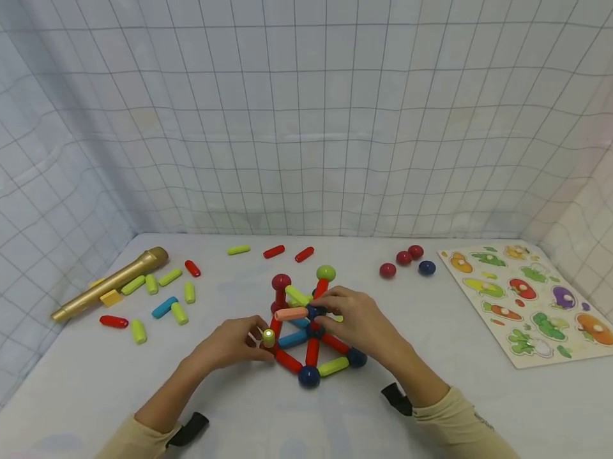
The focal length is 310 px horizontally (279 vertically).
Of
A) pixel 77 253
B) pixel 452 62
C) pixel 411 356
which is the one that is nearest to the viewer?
pixel 411 356

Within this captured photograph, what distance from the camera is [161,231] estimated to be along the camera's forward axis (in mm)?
778

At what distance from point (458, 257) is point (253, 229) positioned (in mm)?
487

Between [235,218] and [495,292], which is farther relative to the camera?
[235,218]

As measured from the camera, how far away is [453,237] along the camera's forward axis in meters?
0.752

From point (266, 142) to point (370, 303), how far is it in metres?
0.372

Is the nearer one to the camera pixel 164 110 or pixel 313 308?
pixel 313 308

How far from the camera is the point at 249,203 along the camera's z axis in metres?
0.684

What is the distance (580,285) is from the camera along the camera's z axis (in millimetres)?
607

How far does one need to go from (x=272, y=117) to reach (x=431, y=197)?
1.250 ft

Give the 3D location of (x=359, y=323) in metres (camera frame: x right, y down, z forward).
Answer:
(0.069, 0.135, 0.394)

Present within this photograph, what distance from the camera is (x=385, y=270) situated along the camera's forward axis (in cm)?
65.3

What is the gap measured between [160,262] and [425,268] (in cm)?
58.1

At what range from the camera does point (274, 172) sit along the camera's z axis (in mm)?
620

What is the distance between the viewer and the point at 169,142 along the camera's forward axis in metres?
0.593

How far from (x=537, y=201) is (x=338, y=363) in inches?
22.35

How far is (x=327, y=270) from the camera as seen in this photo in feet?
1.756

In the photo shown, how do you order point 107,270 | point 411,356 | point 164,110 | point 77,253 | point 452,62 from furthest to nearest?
point 107,270 → point 77,253 → point 164,110 → point 452,62 → point 411,356

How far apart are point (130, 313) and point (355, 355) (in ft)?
1.411

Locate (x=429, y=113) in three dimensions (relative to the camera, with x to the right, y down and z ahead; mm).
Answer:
(216, -227, 534)

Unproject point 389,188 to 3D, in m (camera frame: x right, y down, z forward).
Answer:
(0.175, -0.095, 0.642)

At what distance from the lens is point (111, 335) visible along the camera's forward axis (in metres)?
0.557

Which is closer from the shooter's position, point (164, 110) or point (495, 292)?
point (164, 110)
